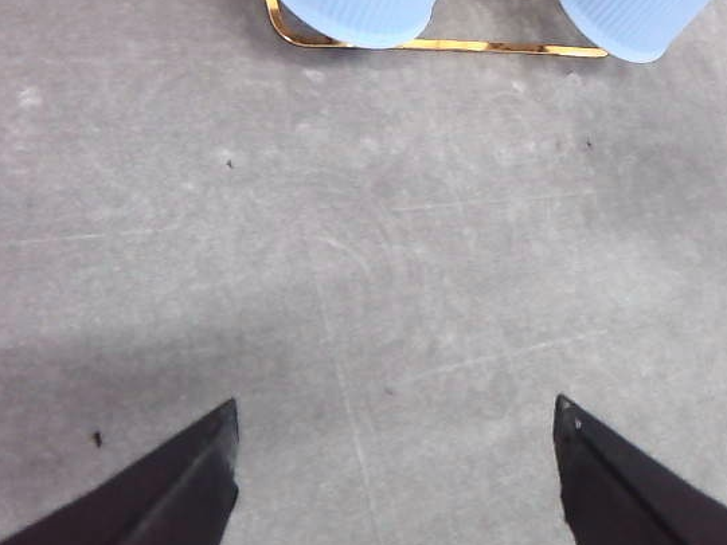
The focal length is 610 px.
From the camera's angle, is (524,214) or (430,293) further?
(524,214)

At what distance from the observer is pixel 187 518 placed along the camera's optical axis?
0.10m

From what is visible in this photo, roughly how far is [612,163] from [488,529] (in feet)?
0.75

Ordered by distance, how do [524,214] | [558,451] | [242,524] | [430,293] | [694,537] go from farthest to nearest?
[524,214] > [430,293] > [242,524] > [558,451] > [694,537]

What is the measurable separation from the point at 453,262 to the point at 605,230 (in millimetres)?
106

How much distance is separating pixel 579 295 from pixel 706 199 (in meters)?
0.14

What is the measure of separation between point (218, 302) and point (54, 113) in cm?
10.1

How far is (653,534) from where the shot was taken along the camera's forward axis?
0.270 feet

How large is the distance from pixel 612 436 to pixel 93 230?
0.682 ft

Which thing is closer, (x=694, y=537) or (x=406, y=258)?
(x=694, y=537)

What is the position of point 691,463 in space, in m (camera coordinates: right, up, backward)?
(0.169, -0.099, -0.308)

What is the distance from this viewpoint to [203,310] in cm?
24.9

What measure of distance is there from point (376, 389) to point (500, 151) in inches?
6.14

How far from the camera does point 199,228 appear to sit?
26.0 cm

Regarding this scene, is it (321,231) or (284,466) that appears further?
(321,231)

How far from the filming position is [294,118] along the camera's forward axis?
29.6cm

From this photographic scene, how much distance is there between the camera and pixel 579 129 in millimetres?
365

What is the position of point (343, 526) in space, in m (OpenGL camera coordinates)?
(-0.008, -0.099, -0.239)

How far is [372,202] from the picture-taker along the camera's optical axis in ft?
0.97

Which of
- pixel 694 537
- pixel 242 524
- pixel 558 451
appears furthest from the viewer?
pixel 242 524

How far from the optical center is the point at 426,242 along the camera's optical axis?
298mm

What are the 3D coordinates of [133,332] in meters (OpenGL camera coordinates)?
(-0.086, -0.023, -0.237)

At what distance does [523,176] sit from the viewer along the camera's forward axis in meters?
0.34
